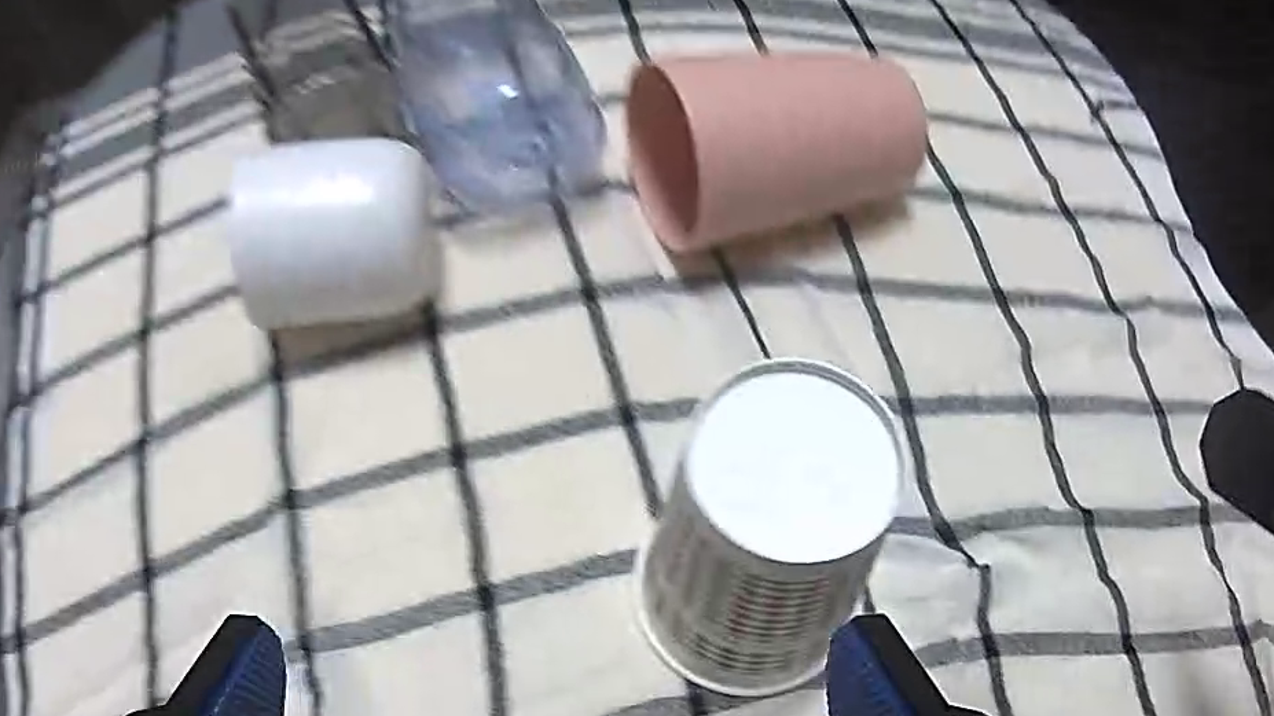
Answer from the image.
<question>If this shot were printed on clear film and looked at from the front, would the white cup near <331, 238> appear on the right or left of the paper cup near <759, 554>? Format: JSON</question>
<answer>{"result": "left"}</answer>
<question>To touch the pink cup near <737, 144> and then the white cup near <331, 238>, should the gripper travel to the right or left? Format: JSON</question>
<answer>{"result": "left"}</answer>
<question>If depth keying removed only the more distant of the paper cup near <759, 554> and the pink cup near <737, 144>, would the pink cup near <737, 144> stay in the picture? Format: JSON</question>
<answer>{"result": "no"}</answer>
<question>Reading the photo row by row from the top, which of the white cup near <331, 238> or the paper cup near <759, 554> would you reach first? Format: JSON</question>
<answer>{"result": "the white cup"}</answer>
